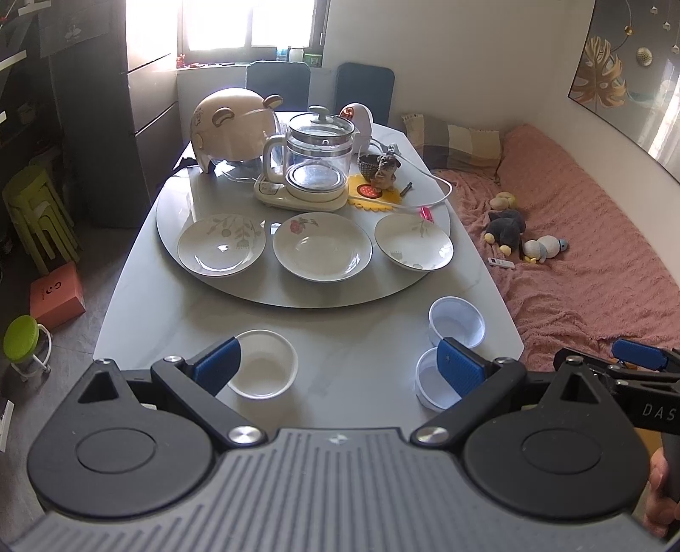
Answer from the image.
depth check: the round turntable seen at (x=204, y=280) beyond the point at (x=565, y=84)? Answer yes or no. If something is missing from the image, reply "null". no
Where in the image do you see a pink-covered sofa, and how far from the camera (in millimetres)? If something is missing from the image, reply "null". (x=573, y=237), 1338 millimetres
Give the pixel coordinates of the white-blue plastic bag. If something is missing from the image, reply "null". null
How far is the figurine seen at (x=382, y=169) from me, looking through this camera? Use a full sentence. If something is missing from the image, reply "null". The figurine seen at (x=382, y=169) appears at a camera distance of 818 millimetres.
